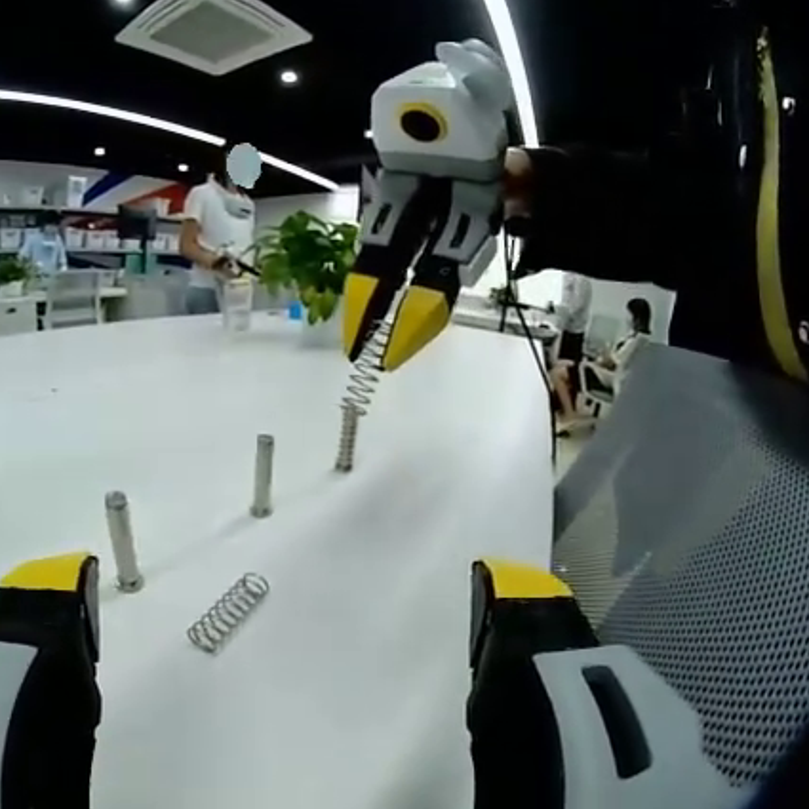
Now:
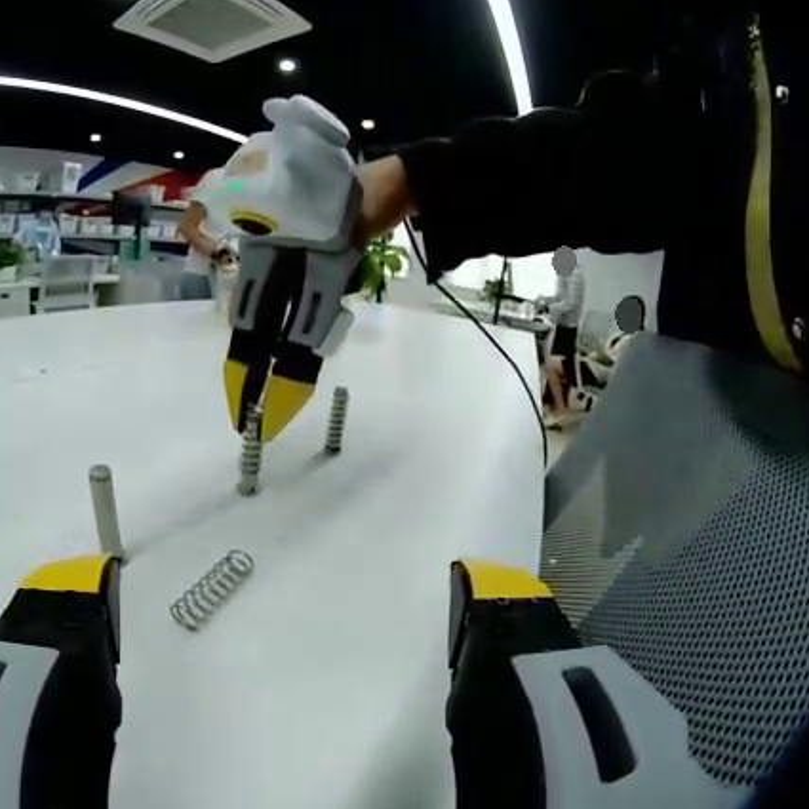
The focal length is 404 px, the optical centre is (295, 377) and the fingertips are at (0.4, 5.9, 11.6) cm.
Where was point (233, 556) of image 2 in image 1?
[248, 579]
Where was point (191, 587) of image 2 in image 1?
[207, 610]
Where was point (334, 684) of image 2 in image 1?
[351, 700]
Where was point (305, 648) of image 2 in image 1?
[321, 666]
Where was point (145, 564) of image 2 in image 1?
[160, 588]
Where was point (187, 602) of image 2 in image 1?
[204, 625]
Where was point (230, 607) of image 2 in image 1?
[246, 628]
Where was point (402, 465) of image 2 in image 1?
[415, 479]
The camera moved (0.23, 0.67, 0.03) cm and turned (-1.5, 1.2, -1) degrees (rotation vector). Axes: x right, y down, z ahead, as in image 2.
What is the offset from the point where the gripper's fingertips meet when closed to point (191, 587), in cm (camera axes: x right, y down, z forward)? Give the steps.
Match in image 1: (207, 610)
Lens distortion: too large to triangulate
Depth ≈ 17.4 cm
Right of the camera ≈ -5.1 cm
Down from the camera ≈ 10.3 cm
From the fingertips = (right, down, depth) − fingertips = (-5.1, 10.3, 17.4) − (0.4, 5.9, 11.6) = (-5.5, 4.4, 5.8) cm
Between the fingers? no
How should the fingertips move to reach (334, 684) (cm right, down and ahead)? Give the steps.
Match in image 1: (351, 700)
Lens distortion: too large to triangulate
Depth ≈ 13.2 cm
Right of the camera ≈ 1.6 cm
Down from the camera ≈ 12.8 cm
From the fingertips = (right, down, depth) − fingertips = (1.6, 12.8, 13.2) − (0.4, 5.9, 11.6) = (1.2, 6.9, 1.6) cm
Between the fingers? no
